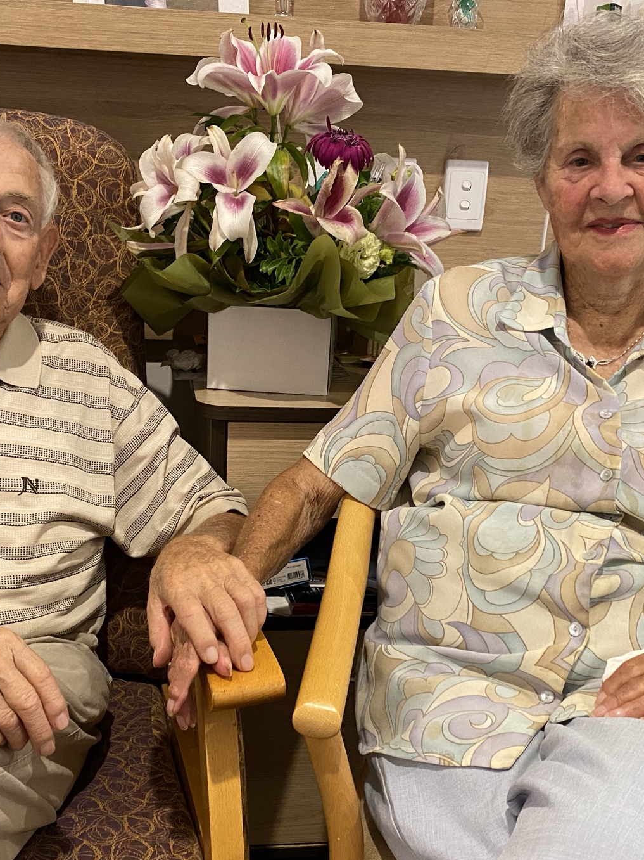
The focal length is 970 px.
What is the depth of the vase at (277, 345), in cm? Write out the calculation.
Opposite edges: (207, 351), (330, 351)
Real size ≈ 18.3 cm
Size in pixels = 330 − 207 = 123 px
Distance from the camera = focal length × real size / size in pixels = 970 × 18.3 / 123 = 144.3 cm
